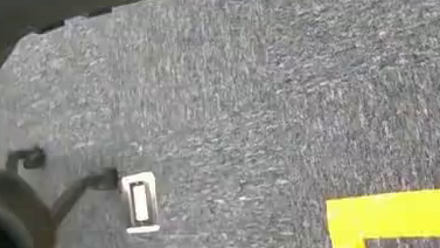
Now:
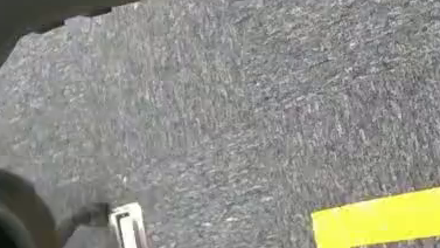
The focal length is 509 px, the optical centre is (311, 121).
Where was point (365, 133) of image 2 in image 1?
[388, 126]
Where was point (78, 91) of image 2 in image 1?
[99, 55]
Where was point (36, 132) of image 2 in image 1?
[55, 92]
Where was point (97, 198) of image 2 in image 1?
[112, 163]
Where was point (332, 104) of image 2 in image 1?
[356, 93]
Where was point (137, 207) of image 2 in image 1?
[151, 177]
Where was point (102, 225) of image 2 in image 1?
[112, 189]
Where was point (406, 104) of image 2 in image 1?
[434, 100]
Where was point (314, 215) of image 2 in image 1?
[329, 203]
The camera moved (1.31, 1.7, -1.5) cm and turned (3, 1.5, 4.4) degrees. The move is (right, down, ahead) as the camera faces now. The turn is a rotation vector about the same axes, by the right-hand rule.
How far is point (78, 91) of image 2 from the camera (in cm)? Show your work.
Match in image 1: (99, 55)
Lens distortion: small
Corrected for the turn = (99, 55) rotated by (-3, -1.5, -4.4) degrees = (81, 98)
Disparity in y = 98 - 91 = 7 px, too small to triangulate
Depth ≈ 114.2 cm
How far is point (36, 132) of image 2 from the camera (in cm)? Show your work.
Match in image 1: (55, 92)
Lens distortion: small
Corrected for the turn = (55, 92) rotated by (-3, -1.5, -4.4) degrees = (38, 139)
Disparity in y = 139 - 132 = 7 px, too small to triangulate
Depth ≈ 126.2 cm
